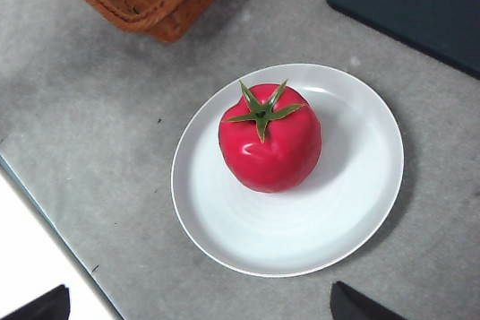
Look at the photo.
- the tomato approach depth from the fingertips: 17.8 centimeters
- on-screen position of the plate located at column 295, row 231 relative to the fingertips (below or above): Above
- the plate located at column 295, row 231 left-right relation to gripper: Right
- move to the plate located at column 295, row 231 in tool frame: Right 7.5 centimeters, then down 6.8 centimeters, then forward 18.4 centimeters
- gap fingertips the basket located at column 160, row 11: 32.3 centimeters
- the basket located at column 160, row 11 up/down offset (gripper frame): Up 9.8 centimeters
